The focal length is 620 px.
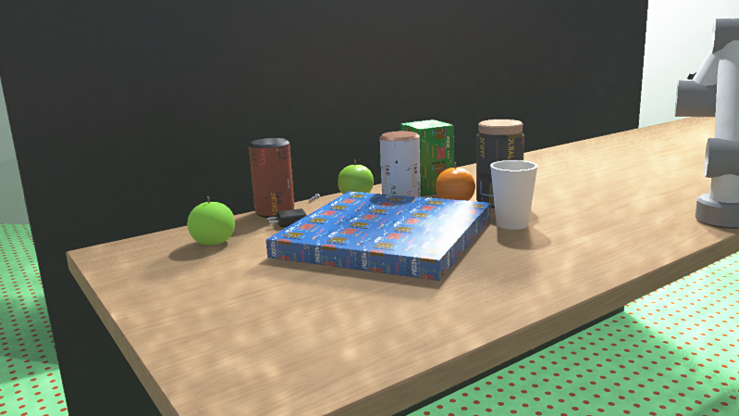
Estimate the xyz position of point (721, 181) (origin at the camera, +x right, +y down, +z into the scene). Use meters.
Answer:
(0.507, -0.039, 0.887)

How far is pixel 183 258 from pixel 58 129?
50.4 cm

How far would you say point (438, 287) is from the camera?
73.7cm

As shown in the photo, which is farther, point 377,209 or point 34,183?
point 34,183

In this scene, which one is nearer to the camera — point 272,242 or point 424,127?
point 272,242

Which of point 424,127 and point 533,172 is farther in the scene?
point 424,127

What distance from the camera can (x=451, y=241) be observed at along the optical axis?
31.82 inches

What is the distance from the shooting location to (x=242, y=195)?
4.669 ft

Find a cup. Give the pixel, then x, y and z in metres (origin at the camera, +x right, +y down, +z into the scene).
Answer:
[513,192], at (0.209, -0.023, 0.901)

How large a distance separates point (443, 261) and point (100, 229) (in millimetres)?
805

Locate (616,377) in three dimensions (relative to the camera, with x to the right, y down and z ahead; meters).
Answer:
(0.805, 0.552, 2.025)

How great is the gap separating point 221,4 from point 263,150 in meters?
0.47

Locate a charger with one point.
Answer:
(288,217)

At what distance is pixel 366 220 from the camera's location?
0.91 metres

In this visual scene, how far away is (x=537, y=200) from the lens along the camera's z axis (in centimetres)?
106.1

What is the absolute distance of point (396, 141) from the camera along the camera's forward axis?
1008 mm

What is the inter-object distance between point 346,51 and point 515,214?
2.452ft

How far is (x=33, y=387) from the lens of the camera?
2.13 m

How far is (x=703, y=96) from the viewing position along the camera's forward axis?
3.103 feet

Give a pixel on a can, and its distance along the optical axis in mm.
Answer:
(400, 163), 1017 mm
